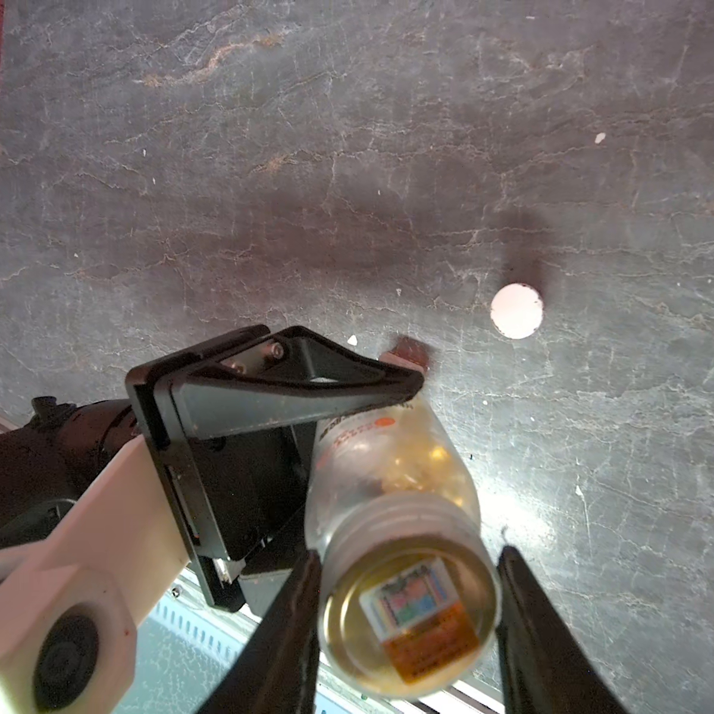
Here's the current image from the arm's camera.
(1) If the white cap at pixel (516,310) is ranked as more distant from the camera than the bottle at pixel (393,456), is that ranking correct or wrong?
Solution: Correct
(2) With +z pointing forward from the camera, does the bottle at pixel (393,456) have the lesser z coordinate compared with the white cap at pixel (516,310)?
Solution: Yes
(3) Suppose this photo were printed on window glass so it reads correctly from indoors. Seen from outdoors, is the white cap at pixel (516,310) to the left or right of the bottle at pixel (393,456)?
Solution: Left
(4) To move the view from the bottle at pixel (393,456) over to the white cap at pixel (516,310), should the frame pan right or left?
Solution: Right
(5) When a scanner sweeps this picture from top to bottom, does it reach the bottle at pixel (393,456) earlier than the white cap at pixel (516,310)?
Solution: No
